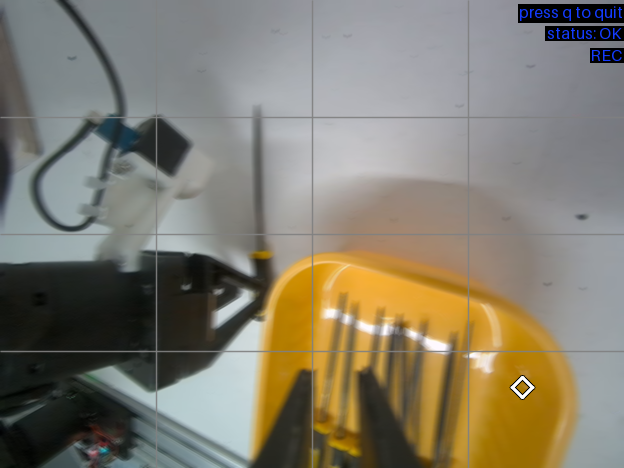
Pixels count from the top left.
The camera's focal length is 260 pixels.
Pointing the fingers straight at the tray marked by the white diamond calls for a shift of 11 centimetres to the right and 6 centimetres down.
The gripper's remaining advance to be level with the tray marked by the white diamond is 4 centimetres.
